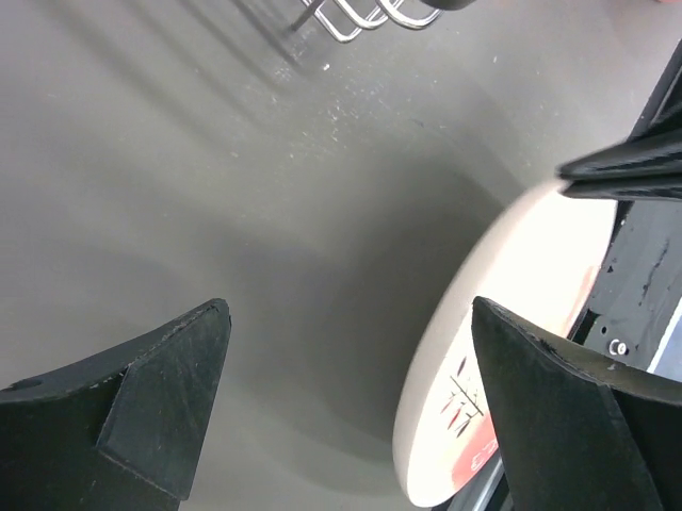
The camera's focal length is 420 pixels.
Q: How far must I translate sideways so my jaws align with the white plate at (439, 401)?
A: 4.1 cm right
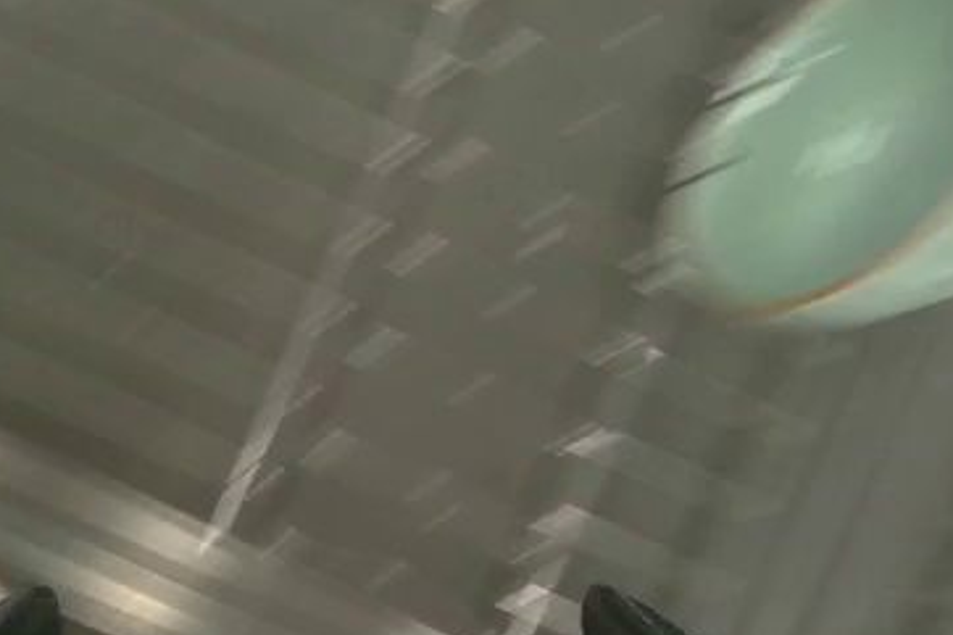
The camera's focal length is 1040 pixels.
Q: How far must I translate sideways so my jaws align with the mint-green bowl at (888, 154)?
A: 15.0 cm right
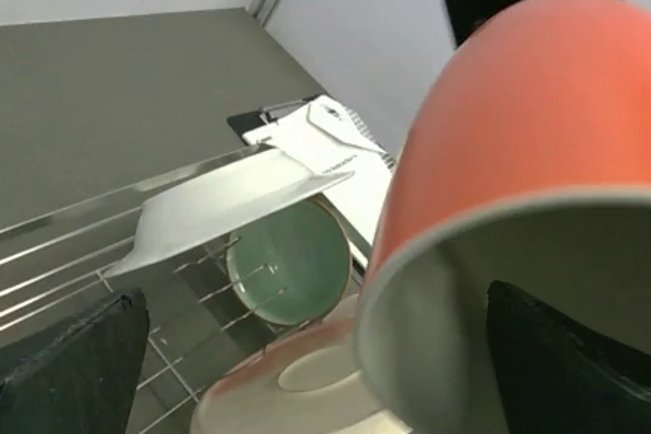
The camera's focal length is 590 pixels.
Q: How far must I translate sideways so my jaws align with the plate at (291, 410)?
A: 1.4 cm left
